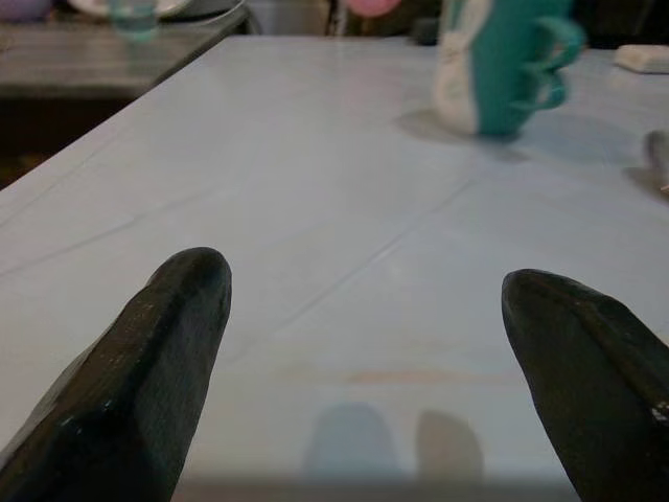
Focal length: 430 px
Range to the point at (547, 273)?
Estimated at 0.092 metres.

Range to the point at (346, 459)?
Estimated at 0.120 metres.

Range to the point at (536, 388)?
Estimated at 0.086 metres.

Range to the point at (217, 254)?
Estimated at 0.098 metres.

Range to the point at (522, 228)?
Estimated at 0.221 metres.

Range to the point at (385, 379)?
Estimated at 0.142 metres.

